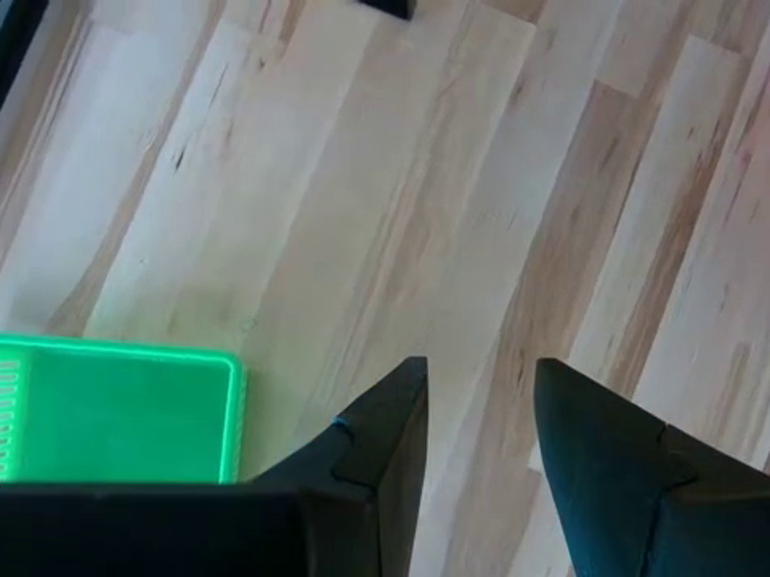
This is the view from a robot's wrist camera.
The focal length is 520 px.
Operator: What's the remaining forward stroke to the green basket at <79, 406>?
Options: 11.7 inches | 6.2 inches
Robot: 6.2 inches
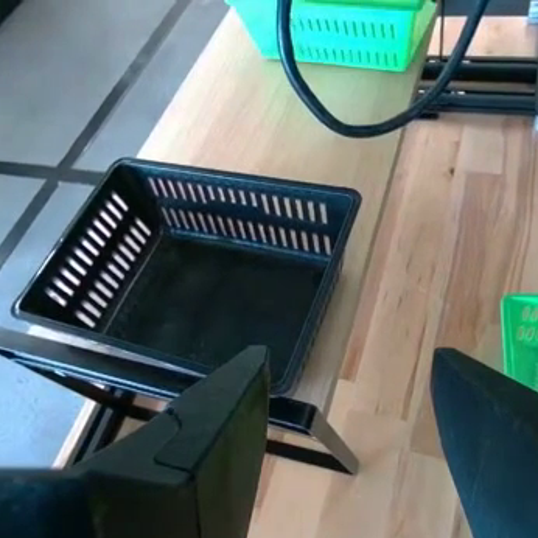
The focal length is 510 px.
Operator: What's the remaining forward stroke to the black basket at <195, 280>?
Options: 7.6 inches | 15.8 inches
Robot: 7.6 inches
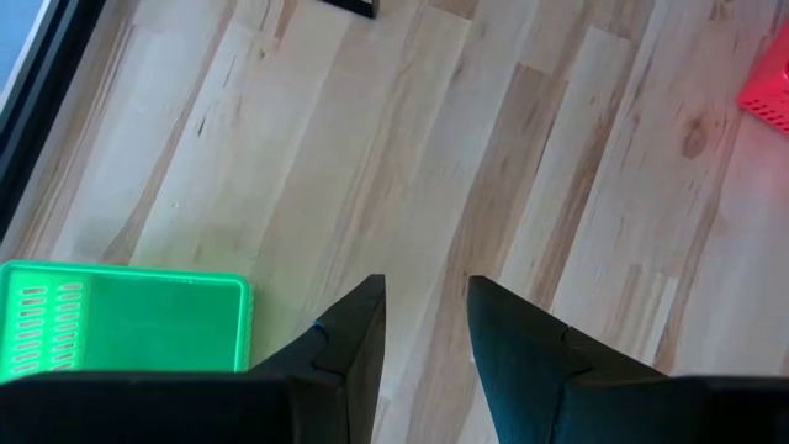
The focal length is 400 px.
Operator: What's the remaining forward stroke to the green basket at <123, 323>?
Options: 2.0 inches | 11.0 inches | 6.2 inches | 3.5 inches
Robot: 6.2 inches
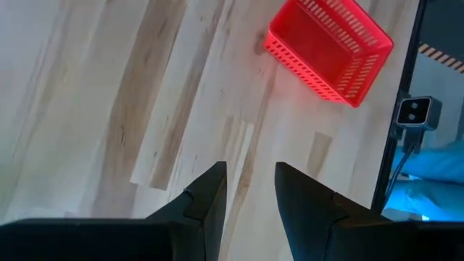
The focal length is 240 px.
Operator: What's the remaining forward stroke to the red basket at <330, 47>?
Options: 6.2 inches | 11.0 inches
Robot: 11.0 inches
